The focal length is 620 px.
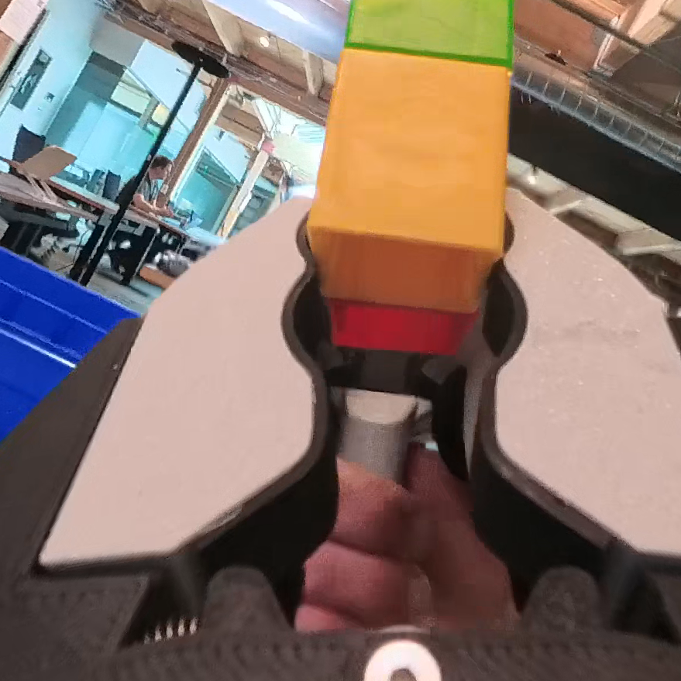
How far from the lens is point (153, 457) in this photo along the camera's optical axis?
77mm

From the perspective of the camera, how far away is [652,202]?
425.7cm

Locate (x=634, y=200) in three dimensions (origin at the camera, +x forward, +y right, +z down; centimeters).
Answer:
(426.7, 217.6, -103.9)

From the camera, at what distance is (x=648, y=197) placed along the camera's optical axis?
4248 mm

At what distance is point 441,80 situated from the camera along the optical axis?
108 mm

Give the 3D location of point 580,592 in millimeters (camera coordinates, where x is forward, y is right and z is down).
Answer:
(60, 23, 23)

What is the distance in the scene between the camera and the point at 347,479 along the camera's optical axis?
22.1 centimetres

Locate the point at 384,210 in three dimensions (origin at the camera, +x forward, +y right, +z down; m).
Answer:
(0.102, 0.008, -0.022)

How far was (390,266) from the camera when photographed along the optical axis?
10.7cm

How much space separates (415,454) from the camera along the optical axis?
24.6 centimetres

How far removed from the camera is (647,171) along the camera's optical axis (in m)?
4.185

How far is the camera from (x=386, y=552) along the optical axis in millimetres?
218
